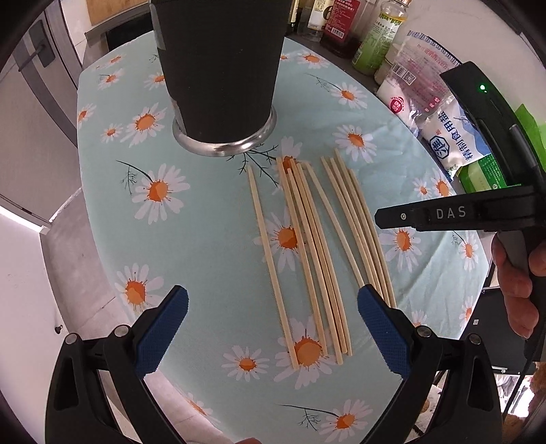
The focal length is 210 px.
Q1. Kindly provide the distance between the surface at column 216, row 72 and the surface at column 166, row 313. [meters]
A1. 0.150

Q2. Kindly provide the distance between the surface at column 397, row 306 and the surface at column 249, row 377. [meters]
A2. 0.161

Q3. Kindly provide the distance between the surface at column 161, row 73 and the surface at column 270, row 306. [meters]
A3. 0.359

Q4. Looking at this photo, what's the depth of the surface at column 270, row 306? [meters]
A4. 0.168

